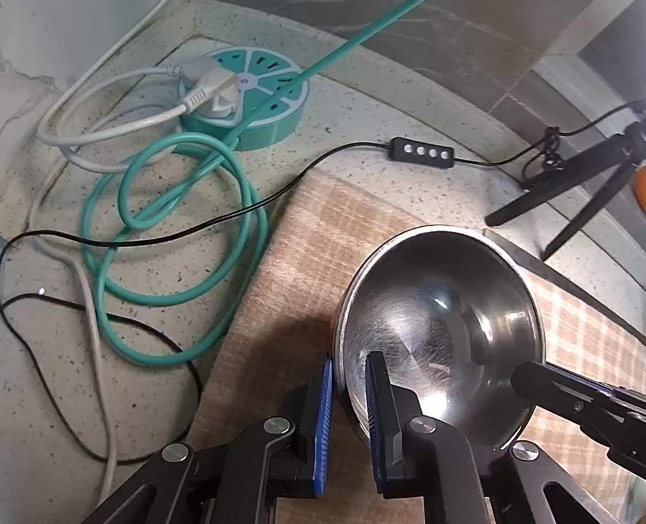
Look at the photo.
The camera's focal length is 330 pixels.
### Give me the direct distance from the surface at x=148, y=182 to the surface at x=155, y=380.
[A] 0.149 meters [B] 0.244 meters
A

### How far away does the surface at x=155, y=380 sit from the point where this was shot?
[A] 0.110 meters [B] 0.189 meters
B

### The surface at x=538, y=54 is how far from the surface at x=140, y=52?
[A] 0.374 meters [B] 0.227 meters [C] 0.138 meters [D] 0.614 meters
A

### What depth does the camera see the surface at x=327, y=142 at?
[A] 0.288 meters [B] 0.445 meters
A

### If I'm looking through this camera, how far away is the surface at x=113, y=79?
[A] 0.098 meters [B] 0.395 meters [C] 0.795 meters [D] 0.196 meters
D

### Please give distance of the surface at x=440, y=288 from the surface at x=113, y=79.
[A] 0.282 meters [B] 0.079 meters [C] 0.121 meters [D] 0.184 meters
A

### Who's closer to the camera, the surface at x=538, y=54 or the surface at x=440, y=288?
[A] the surface at x=538, y=54 [B] the surface at x=440, y=288
B

